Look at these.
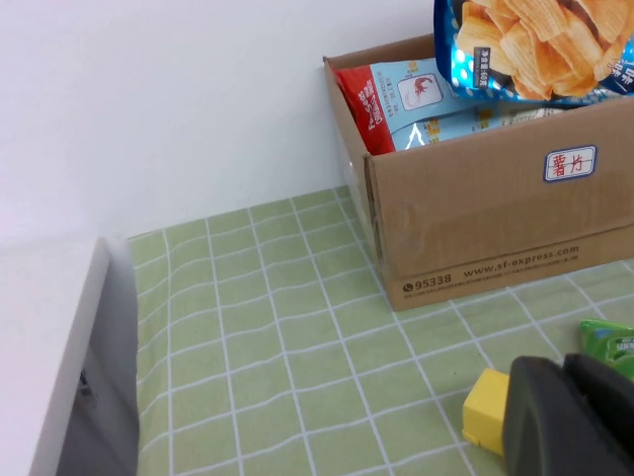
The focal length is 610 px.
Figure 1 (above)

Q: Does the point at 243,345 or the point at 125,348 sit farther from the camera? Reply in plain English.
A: From the camera's viewpoint, the farther of the point at 243,345 and the point at 125,348 is the point at 125,348.
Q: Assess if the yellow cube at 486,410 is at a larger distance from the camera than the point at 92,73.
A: No
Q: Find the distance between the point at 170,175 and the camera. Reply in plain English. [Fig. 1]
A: The camera sees the point at 170,175 at a depth of 67.3 centimeters.
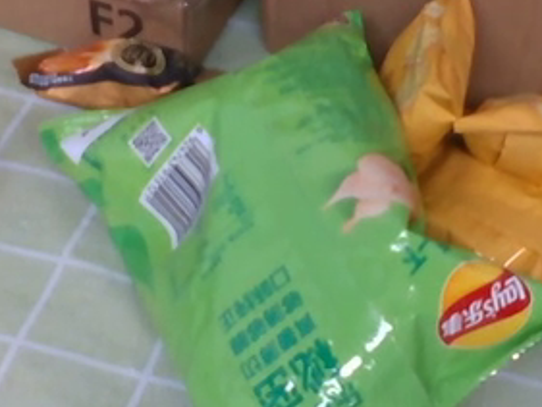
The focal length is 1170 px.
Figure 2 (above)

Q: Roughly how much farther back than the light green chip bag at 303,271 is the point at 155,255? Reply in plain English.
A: The difference in camera distance, the point at 155,255 minus the light green chip bag at 303,271, is 5.8 centimeters.
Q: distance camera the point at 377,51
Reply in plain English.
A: The camera sees the point at 377,51 at a depth of 50.4 centimeters.
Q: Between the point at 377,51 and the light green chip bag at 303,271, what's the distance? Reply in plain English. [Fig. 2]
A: The vector from the point at 377,51 to the light green chip bag at 303,271 has a length of 16.0 centimeters.
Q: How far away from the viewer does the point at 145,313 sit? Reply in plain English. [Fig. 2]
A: The range from the camera to the point at 145,313 is 44.1 centimeters.
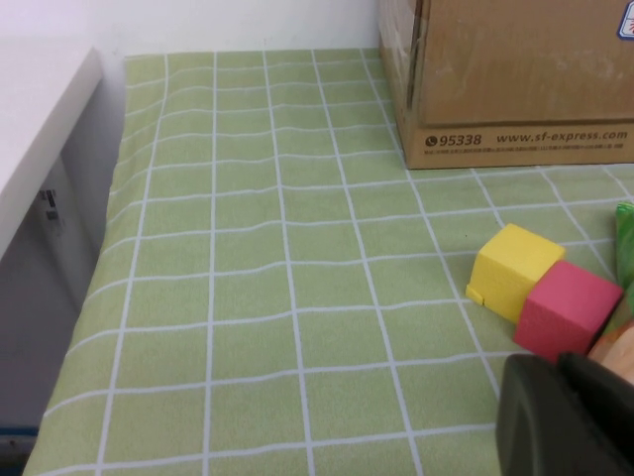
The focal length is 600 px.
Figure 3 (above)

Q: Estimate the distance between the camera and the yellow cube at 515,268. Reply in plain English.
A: The z-distance from the camera to the yellow cube at 515,268 is 32.9 centimeters.
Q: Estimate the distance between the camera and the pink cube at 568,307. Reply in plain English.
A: The pink cube at 568,307 appears at a camera distance of 30.6 centimeters.
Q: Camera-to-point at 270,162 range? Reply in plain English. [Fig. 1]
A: The z-distance from the camera to the point at 270,162 is 68.3 centimeters.
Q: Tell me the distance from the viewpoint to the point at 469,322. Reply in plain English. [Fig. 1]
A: Seen from the camera, the point at 469,322 lies at a depth of 50.8 centimeters.
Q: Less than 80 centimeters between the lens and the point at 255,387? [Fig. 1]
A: Yes
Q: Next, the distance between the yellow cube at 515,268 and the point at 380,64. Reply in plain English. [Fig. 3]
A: Measured in 3D, the distance from the yellow cube at 515,268 to the point at 380,64 is 34.1 centimeters.
